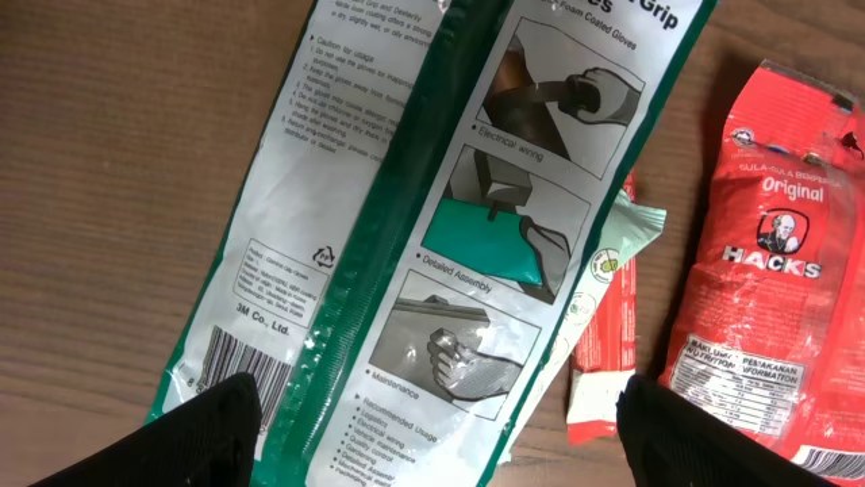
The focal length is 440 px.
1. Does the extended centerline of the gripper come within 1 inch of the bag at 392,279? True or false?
True.
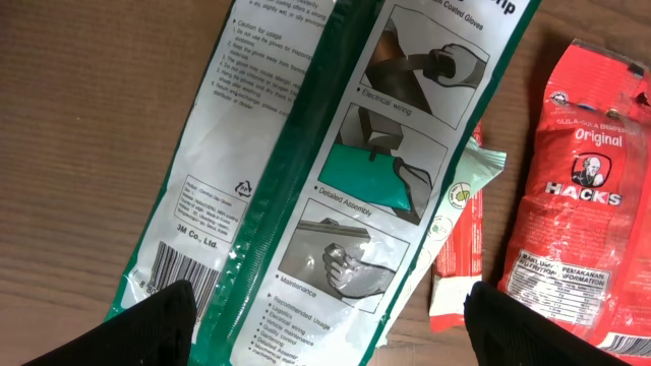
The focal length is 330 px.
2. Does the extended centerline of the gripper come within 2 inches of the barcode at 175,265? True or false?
False.
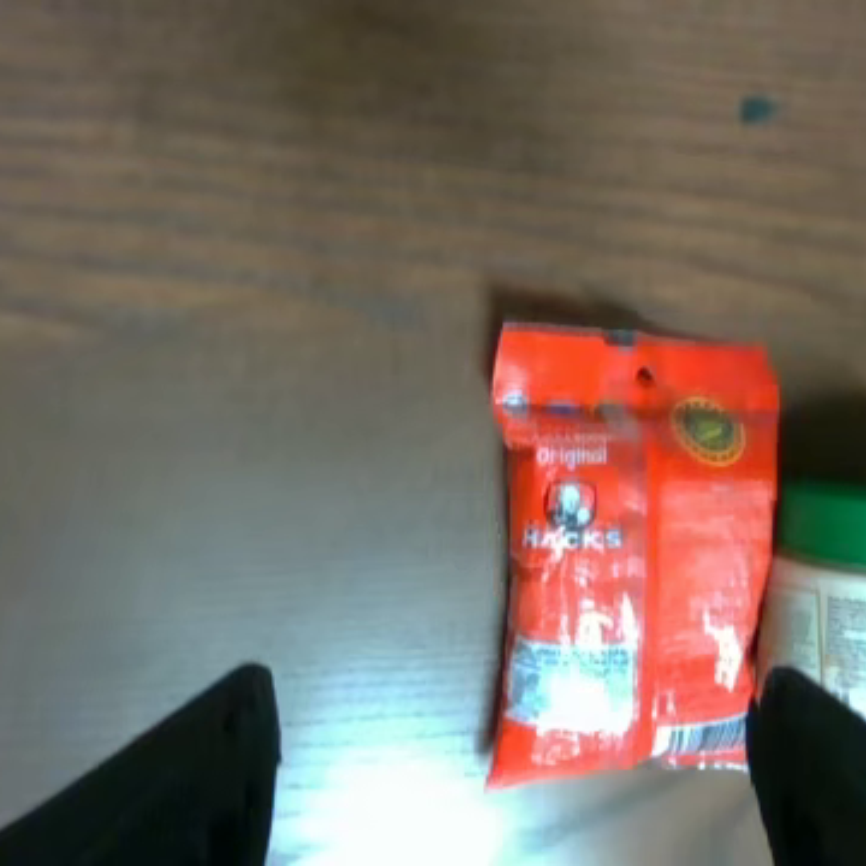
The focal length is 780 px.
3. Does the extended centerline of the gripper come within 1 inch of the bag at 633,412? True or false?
False.
